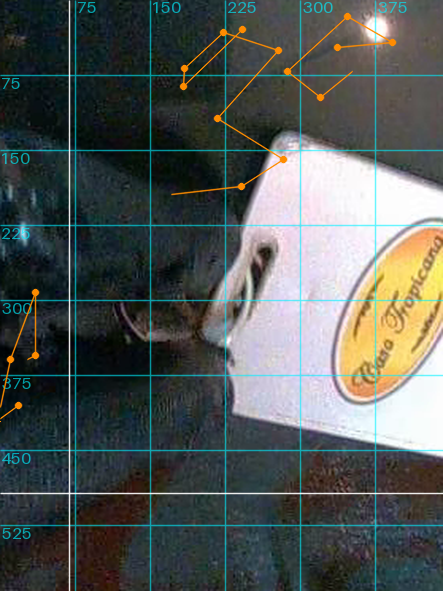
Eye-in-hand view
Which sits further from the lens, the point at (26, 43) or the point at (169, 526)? the point at (169, 526)
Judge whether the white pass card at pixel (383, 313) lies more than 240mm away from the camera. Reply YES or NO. NO
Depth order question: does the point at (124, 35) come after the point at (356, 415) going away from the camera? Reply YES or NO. NO
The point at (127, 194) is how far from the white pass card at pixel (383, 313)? about 62mm
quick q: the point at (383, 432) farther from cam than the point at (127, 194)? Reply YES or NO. YES
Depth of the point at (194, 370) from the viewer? about 89mm
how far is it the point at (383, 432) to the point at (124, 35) about 88mm
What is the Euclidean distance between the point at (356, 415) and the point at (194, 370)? about 48mm
